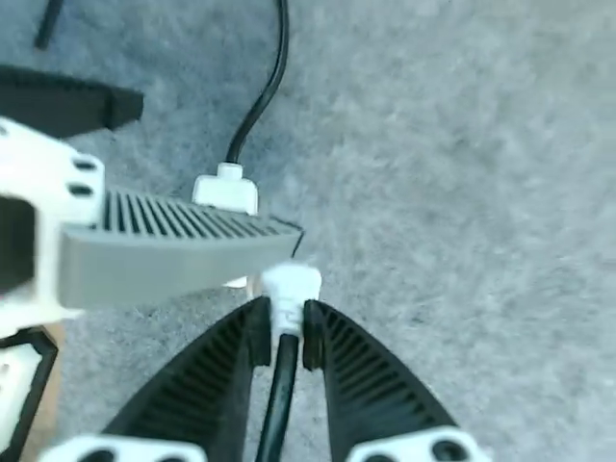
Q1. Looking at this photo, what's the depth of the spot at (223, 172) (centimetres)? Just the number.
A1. 21.1

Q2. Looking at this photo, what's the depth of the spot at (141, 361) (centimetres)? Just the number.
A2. 21.6

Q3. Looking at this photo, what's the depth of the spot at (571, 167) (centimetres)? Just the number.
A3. 23.1

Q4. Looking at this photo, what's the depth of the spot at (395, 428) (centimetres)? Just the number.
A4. 8.1

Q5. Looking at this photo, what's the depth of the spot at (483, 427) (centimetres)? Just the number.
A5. 22.1

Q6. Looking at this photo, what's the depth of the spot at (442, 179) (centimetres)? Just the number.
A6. 22.7

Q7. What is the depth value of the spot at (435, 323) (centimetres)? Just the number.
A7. 22.3

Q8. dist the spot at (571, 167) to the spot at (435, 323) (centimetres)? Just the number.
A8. 11.0

